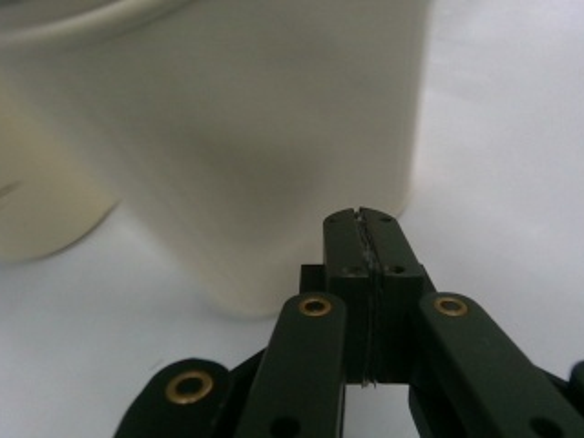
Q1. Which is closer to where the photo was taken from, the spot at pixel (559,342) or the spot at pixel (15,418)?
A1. It's the spot at pixel (559,342).

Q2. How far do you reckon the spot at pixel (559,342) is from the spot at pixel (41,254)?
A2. The distance is about 204 mm.

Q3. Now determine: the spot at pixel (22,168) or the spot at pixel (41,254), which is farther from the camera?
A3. The spot at pixel (41,254) sits farther back.

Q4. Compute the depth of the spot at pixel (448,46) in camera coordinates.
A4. 206 mm or so.

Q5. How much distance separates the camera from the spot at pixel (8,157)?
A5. 142 mm.

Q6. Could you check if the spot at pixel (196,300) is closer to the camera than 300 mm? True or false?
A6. True.

